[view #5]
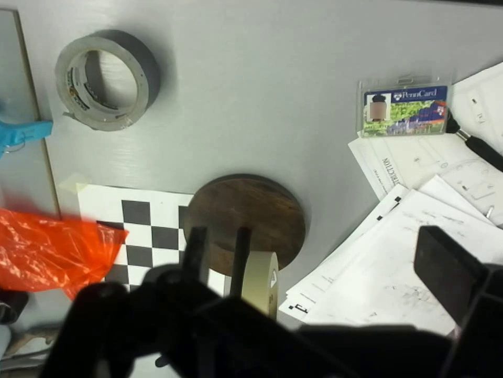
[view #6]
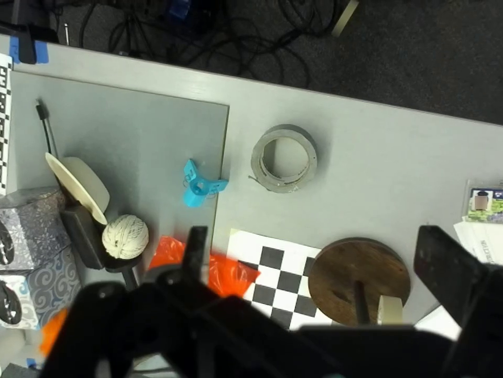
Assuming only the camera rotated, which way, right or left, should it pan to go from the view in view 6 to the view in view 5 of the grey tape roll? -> right
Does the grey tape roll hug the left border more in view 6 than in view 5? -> no
